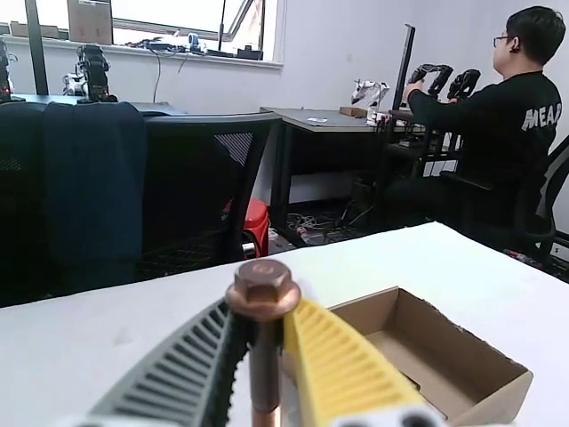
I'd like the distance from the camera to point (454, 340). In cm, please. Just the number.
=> 48.5
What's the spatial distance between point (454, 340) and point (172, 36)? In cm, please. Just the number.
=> 233.7
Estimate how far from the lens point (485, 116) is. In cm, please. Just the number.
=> 153.4
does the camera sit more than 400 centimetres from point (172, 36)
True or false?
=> false
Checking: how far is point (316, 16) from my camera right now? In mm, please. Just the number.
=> 2656
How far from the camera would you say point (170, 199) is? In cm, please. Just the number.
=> 77.6
